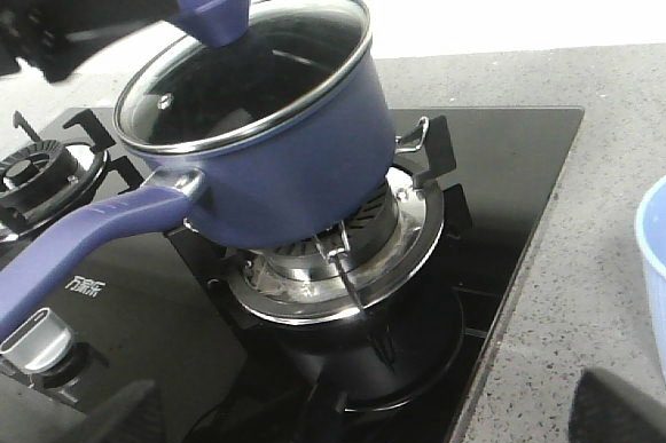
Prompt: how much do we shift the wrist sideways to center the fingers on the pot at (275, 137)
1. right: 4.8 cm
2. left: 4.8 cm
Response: 2

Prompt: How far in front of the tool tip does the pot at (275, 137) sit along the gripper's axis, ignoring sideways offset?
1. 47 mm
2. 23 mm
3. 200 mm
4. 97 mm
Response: 3

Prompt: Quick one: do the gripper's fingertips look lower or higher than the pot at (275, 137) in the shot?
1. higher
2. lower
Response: 2

